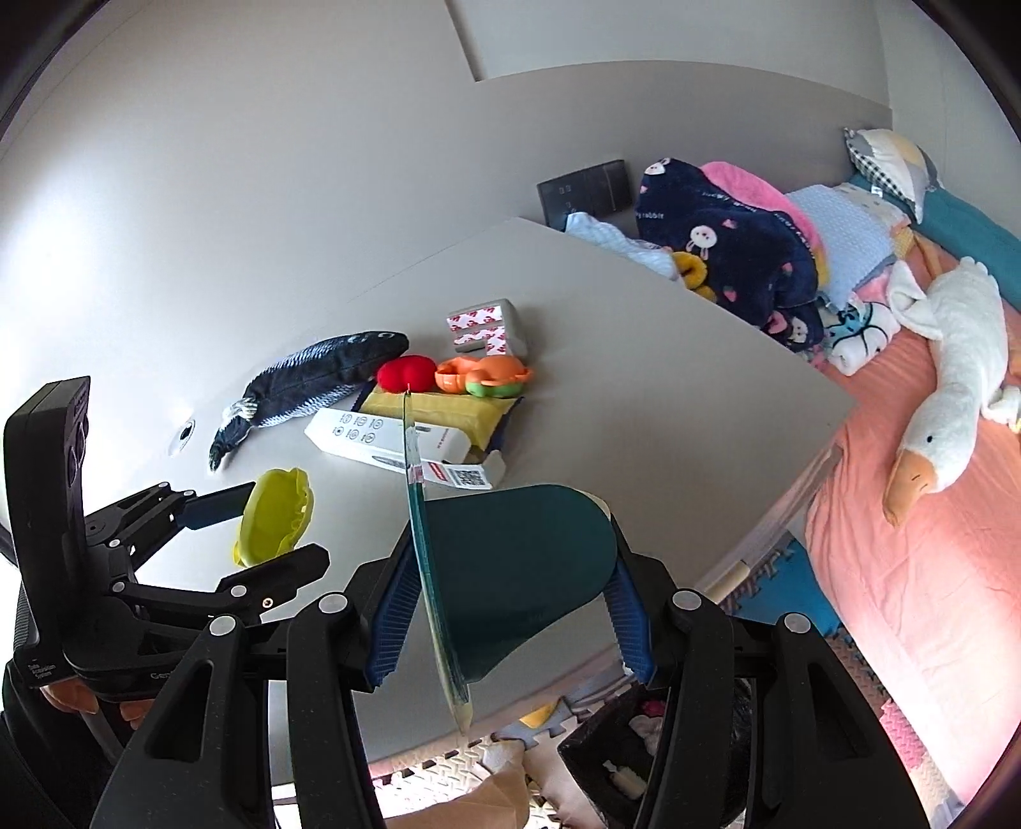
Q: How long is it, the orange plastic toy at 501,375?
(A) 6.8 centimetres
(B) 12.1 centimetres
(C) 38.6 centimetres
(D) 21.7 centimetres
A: (A)
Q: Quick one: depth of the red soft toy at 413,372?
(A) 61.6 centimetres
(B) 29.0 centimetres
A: (B)
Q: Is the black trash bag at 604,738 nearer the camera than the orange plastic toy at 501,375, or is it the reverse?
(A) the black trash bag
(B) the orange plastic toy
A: (B)
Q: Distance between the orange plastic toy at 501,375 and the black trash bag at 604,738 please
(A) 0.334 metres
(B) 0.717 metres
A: (B)
